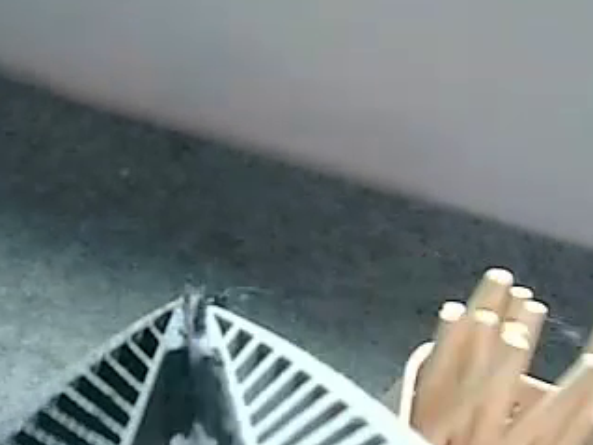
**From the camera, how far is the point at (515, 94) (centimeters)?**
42

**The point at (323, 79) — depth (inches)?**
17

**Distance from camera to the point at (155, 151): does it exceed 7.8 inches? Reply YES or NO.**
YES

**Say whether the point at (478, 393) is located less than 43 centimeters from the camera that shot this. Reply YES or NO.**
YES

